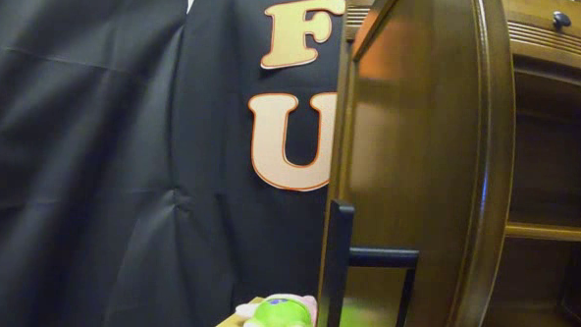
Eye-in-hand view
The spot at pixel (x=92, y=25) is at a depth of 69.8cm.
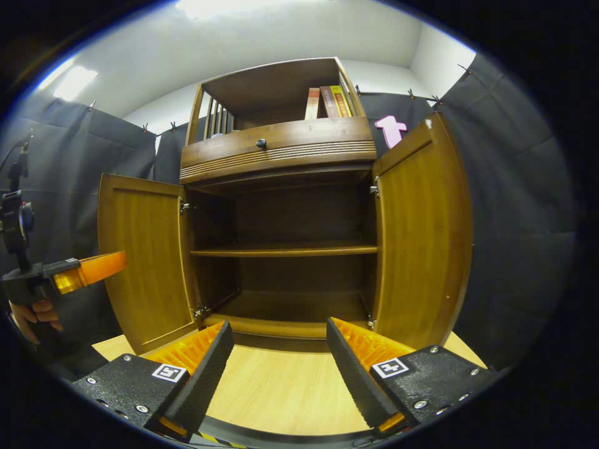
The spot at pixel (x=311, y=239) is at a depth of 87.7cm.
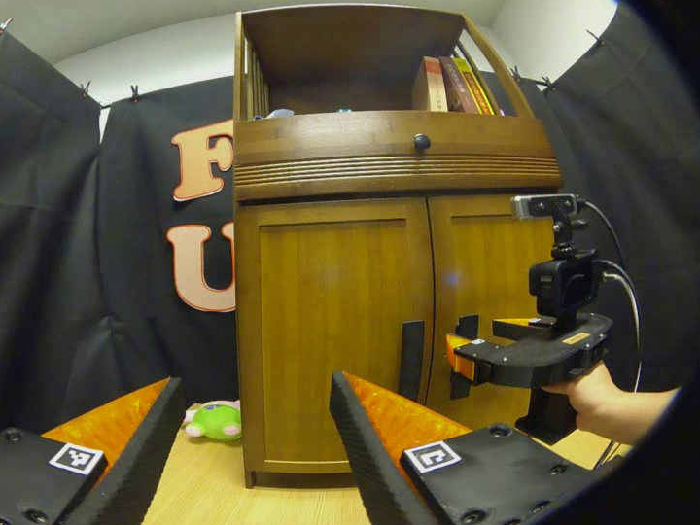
The green plush toy at (x=218, y=421) is at a depth of 59.5cm.
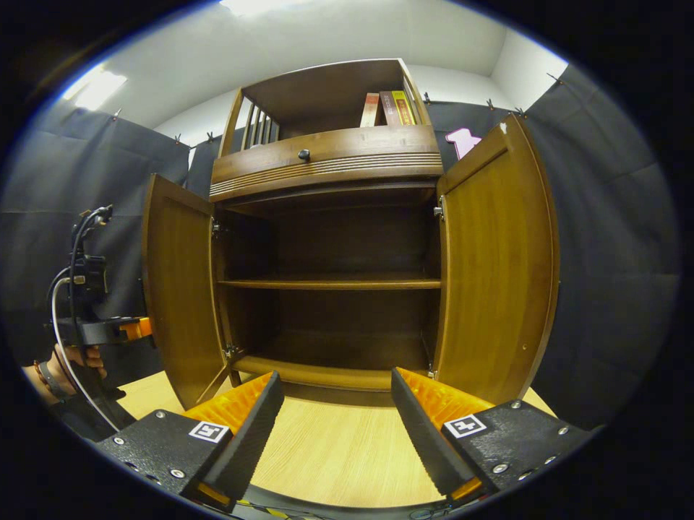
The spot at pixel (x=176, y=329) is at a depth of 32.3cm.
